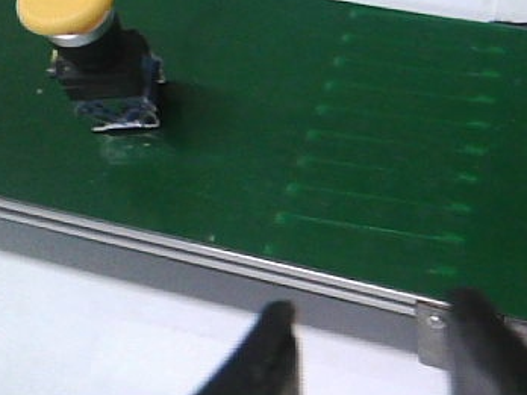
Going to the yellow button at (64, 0) and then back again, does the gripper move leftward first, in the camera's view?
yes

If someone wants to set a spoon beside the yellow button at (64, 0) on the side opposite the gripper, which side, right or left, in the camera's view should they use?
left

